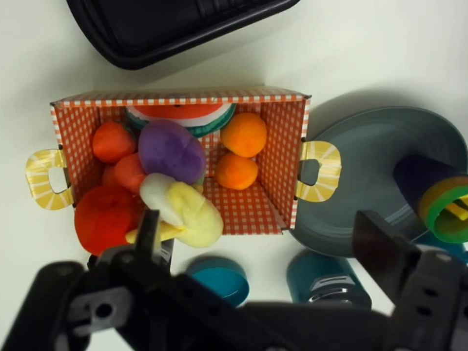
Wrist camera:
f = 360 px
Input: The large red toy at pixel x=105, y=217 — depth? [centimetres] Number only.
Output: 37.8
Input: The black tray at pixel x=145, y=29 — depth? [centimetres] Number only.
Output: 40.5
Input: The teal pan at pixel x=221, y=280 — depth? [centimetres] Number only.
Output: 62.0
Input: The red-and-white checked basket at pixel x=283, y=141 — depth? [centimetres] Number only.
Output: 41.6
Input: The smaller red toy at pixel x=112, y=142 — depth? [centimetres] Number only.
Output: 42.2
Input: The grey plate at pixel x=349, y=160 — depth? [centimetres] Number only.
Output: 50.0
